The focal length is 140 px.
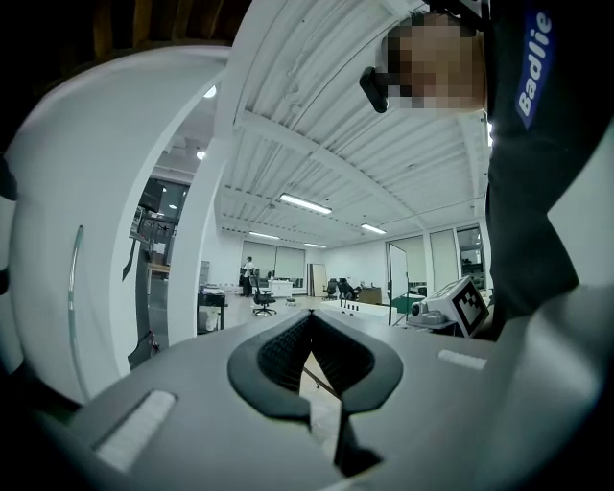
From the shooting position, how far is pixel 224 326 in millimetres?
2448

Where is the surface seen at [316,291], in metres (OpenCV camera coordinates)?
(0.313, 2.213, 6.309)

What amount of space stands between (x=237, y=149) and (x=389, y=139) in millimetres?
2171

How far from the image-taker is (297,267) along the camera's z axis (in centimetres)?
639.5

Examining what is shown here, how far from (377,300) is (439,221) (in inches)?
138.54

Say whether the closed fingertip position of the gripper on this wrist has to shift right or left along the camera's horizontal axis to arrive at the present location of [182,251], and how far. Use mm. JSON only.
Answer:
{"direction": "left", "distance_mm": 1128}

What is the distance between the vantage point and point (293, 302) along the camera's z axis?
17.468ft

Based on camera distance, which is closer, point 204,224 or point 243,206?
point 204,224

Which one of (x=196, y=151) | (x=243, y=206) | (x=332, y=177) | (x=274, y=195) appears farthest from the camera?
(x=196, y=151)

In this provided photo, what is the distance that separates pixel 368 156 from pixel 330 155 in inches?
23.72

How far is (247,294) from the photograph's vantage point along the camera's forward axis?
579.5 cm

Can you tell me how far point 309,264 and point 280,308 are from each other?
8.406ft

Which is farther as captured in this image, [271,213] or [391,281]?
[271,213]

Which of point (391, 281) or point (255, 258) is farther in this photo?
point (255, 258)

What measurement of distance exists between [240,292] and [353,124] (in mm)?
6678

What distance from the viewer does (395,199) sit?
2.885 meters

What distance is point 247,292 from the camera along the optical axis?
228.05 inches

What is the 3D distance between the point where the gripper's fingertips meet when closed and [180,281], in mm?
1460

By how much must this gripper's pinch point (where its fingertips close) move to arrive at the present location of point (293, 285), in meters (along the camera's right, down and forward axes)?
(-0.728, 1.885, 6.174)

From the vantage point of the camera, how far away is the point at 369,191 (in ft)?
8.082

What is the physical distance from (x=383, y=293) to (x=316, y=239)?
134.60 inches

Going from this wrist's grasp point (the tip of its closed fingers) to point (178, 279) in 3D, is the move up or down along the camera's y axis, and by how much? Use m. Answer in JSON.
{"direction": "down", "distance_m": 0.273}

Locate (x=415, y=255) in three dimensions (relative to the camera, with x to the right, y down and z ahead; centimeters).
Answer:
(372.5, 47.2, 437.2)

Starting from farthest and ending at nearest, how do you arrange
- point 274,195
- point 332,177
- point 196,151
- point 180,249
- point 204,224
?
point 196,151, point 274,195, point 332,177, point 204,224, point 180,249

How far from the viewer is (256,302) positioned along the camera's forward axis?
3.571 metres

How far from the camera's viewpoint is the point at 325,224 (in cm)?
443.6

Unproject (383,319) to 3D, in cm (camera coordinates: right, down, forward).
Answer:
(119.2, 125.5, 201.4)
